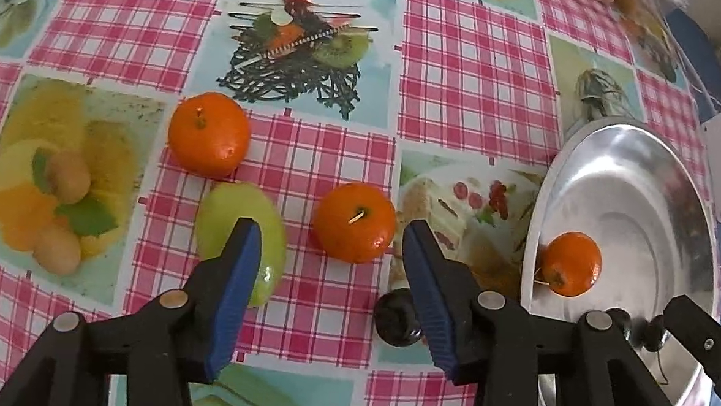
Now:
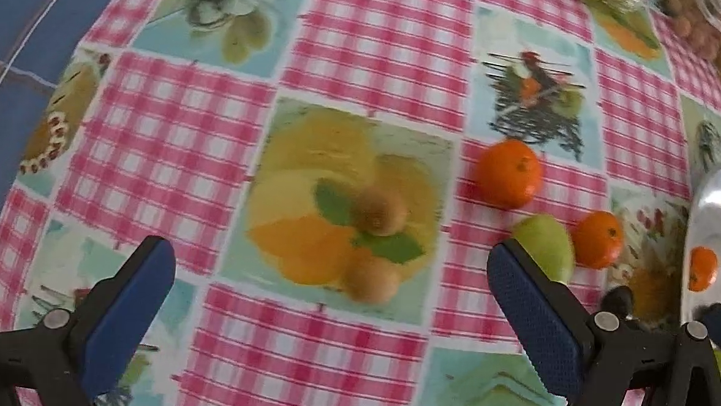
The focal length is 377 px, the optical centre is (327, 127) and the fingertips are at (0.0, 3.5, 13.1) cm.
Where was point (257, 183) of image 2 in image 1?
out of view
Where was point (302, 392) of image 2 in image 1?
[19, 357]
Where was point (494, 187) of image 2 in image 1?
[177, 150]
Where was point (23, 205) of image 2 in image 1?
out of view
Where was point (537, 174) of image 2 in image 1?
[243, 133]
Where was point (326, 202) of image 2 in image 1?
[38, 171]
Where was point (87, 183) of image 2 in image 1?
out of view
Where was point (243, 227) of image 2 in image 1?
out of view
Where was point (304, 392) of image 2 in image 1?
[20, 357]
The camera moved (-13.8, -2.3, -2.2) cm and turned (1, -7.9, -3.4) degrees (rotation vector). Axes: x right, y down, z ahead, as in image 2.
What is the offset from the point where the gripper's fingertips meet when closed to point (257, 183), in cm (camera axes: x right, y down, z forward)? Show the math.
Match in image 1: out of view, so can't triangulate
Estimated depth ≈ 20.8 cm
Right of the camera = (x - centre x) * depth / focal length = (257 - 327) * 20.8 / 377 = -3.9 cm
Down from the camera = (y - centre y) * depth / focal length = (183 - 127) * 20.8 / 377 = 3.1 cm
Offset = (right, down, depth) - fingertips = (-3.9, 3.1, 20.8) - (0.0, 3.5, 13.1) = (-3.9, -0.4, 7.7) cm
Between the fingers? no
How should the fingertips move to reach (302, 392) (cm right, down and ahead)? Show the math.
Match in image 1: (19, 357)
Lens distortion: too large to triangulate
Estimated depth ≈ 15.9 cm
Right of the camera ≈ -1.3 cm
Down from the camera ≈ 13.6 cm
Offset = (right, down, depth) - fingertips = (-1.3, 13.6, 15.9) - (0.0, 3.5, 13.1) = (-1.3, 10.1, 2.8) cm
Between the fingers? no
